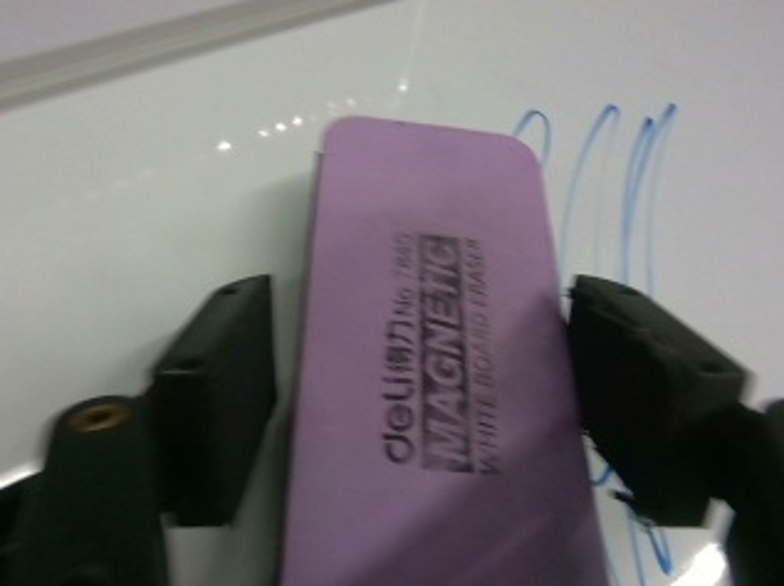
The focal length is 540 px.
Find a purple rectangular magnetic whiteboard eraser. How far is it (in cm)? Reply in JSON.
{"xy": [441, 500], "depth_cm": 7.6}
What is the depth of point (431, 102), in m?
0.171
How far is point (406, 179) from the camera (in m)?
0.102
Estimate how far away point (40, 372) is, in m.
0.115
